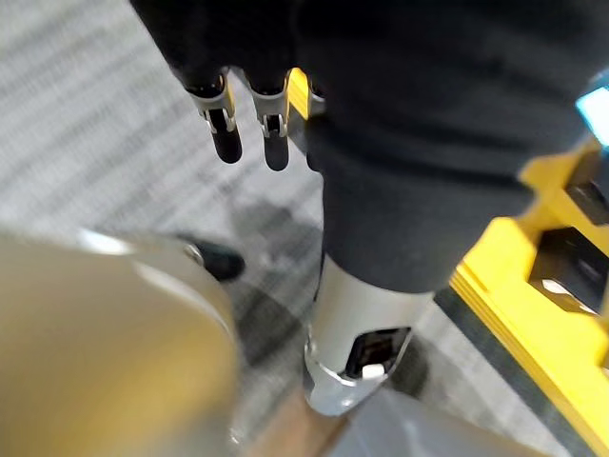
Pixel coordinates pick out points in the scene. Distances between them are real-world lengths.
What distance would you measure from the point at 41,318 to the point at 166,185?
0.520m

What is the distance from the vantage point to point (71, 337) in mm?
106

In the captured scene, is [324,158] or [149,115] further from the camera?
[149,115]

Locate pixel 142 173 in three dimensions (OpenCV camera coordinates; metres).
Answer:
(-0.332, -0.123, 0.560)

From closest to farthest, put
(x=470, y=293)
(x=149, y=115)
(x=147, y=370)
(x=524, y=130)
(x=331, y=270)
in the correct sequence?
(x=524, y=130) → (x=331, y=270) → (x=147, y=370) → (x=470, y=293) → (x=149, y=115)

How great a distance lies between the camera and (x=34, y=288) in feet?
0.349

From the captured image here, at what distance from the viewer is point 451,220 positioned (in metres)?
0.063

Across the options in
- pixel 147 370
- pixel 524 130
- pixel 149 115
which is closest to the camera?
pixel 524 130

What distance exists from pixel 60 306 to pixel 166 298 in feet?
0.125

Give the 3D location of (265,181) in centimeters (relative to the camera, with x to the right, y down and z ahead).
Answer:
(-10.4, -12.1, 62.1)

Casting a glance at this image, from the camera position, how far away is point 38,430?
0.093 m

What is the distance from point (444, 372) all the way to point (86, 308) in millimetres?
693

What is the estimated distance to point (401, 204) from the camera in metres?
0.062

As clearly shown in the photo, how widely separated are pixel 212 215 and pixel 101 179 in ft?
0.689

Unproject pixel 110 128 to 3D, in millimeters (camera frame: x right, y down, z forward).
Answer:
(-394, -213, 561)

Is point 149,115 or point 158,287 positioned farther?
point 149,115

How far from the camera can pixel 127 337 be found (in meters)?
0.118

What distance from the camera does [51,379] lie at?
99 mm

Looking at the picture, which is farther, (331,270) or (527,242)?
(527,242)

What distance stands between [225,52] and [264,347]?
0.560m

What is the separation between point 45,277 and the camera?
111 mm

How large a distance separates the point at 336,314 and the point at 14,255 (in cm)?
12.7

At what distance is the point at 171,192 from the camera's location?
0.568 meters
